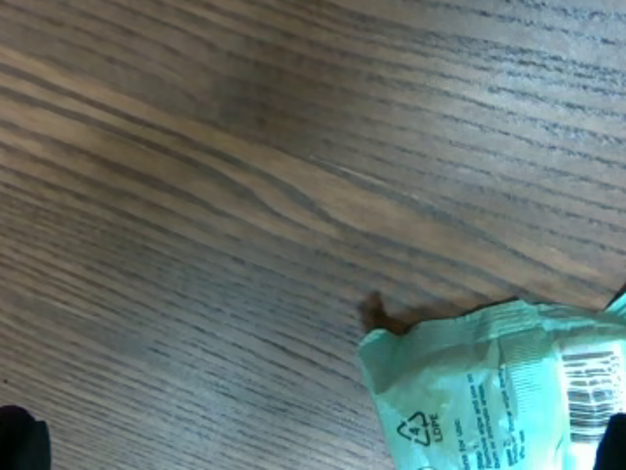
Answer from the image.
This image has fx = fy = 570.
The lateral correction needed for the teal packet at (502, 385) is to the right.
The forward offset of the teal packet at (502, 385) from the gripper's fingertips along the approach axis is 4.4cm.
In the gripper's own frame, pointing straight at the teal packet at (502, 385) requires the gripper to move down.
